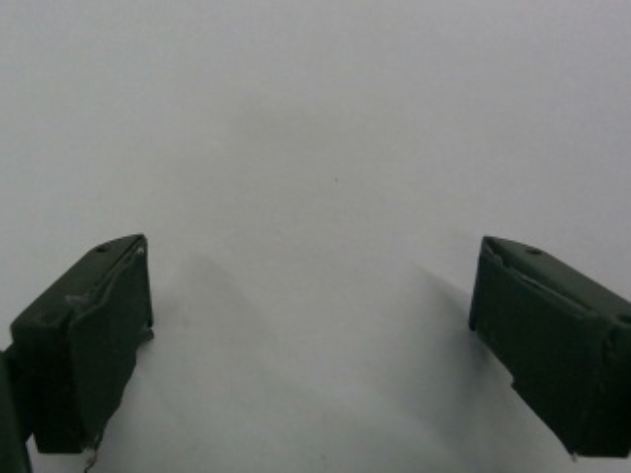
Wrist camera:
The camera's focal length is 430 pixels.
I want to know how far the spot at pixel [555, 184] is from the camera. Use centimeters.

About 13.7 cm.

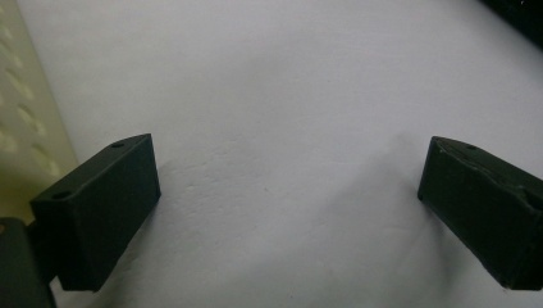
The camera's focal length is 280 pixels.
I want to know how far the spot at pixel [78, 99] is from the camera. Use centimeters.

About 11.2 cm.

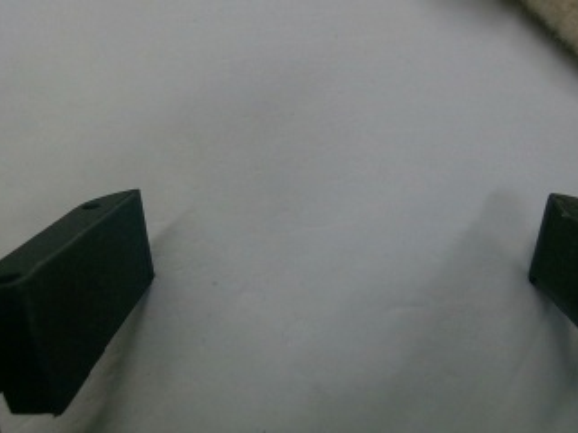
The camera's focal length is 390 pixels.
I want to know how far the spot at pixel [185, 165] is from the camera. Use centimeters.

About 11.2 cm.

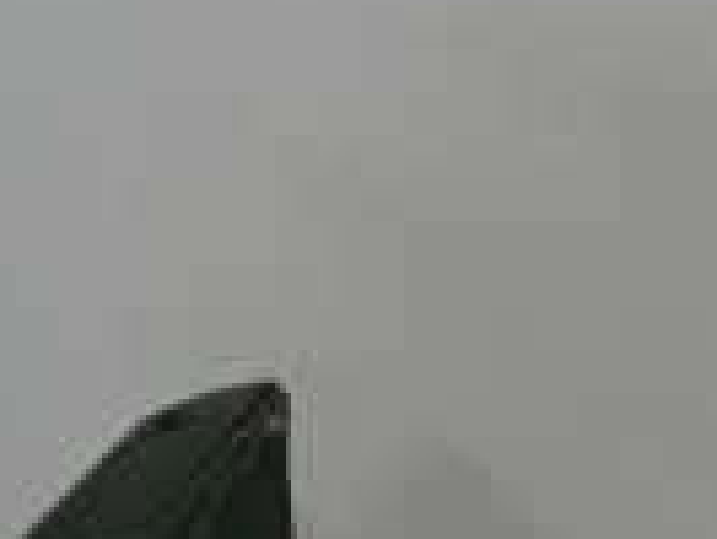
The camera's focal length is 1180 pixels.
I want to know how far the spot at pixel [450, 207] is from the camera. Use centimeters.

About 13.1 cm.

